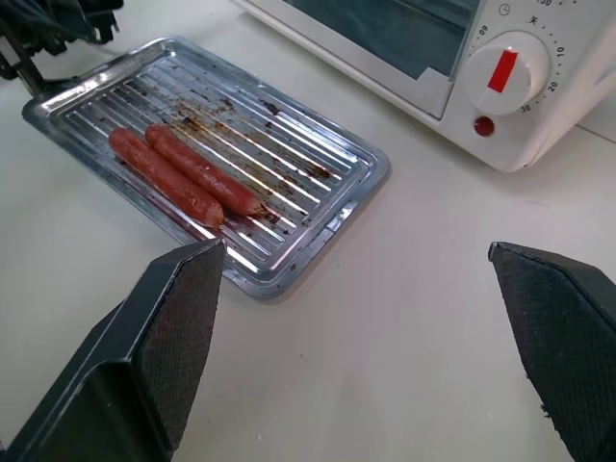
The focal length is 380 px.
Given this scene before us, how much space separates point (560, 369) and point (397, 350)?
0.420 ft

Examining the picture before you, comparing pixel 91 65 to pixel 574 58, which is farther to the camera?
pixel 91 65

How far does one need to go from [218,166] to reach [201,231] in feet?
0.19

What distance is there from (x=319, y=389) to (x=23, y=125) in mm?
292

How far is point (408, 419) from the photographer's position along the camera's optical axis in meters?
0.18

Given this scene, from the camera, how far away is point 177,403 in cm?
7.0

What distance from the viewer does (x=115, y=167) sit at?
0.26 meters

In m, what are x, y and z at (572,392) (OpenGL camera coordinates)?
(0.049, -0.030, -0.069)

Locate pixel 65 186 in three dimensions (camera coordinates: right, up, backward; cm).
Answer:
(-15.9, 3.0, -25.2)

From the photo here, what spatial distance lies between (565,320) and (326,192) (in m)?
0.19

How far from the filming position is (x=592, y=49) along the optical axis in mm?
180

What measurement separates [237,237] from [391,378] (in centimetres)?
11.8

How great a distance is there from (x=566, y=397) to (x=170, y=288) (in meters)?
0.08

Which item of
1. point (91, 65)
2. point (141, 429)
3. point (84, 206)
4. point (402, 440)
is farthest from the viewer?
point (91, 65)

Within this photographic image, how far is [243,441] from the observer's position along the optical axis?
16.6 centimetres

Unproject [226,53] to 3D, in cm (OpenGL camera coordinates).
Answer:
(-7.2, 16.7, -35.5)

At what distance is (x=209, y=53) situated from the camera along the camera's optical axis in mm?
344

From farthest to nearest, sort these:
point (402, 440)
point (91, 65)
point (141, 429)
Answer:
point (91, 65), point (402, 440), point (141, 429)

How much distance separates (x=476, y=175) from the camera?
269mm

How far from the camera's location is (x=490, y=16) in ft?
0.62

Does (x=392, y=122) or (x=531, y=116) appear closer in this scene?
(x=531, y=116)

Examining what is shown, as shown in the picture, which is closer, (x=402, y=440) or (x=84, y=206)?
(x=402, y=440)

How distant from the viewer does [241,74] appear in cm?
32.4
